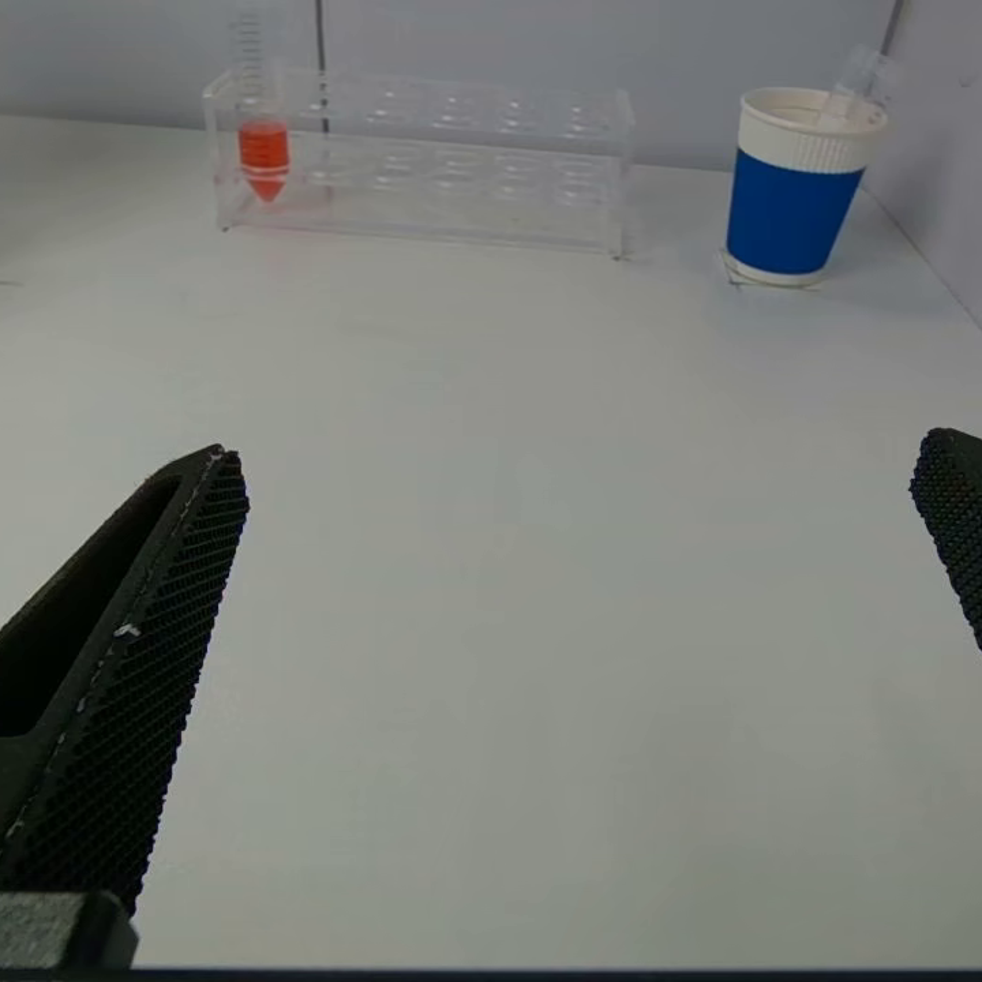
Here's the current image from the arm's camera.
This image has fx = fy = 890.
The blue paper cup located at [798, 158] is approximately 6.3 centimetres in width.
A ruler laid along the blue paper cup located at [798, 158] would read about 11.0 centimetres.
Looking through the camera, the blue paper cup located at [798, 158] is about 45.6 centimetres away.
